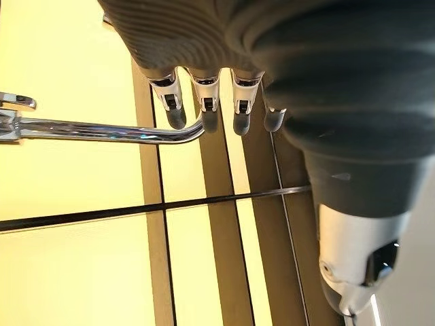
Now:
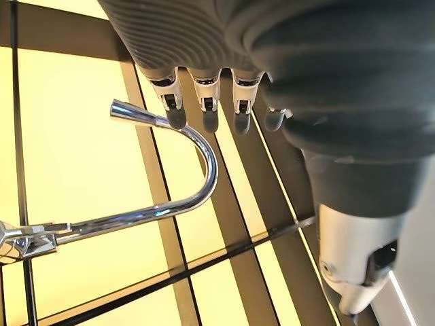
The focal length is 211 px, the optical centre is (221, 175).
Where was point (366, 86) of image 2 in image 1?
on the gripper
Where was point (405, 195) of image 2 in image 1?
on the gripper
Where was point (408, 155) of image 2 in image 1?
on the gripper
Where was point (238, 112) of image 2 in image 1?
on the gripper
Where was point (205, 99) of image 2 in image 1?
on the gripper
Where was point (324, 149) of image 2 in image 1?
on the gripper
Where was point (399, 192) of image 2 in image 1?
on the gripper
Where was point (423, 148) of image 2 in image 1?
on the gripper
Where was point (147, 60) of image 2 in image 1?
on the gripper
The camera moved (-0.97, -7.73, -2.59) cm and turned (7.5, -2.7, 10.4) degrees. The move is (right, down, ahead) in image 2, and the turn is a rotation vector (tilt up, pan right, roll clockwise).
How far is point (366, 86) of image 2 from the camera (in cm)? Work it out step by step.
Same point in image 1: it moves with the camera, so can't triangulate
Depth by eye: about 5.0 cm
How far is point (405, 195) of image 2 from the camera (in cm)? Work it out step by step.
Same point in image 1: it moves with the camera, so can't triangulate
Depth by eye: about 6.0 cm
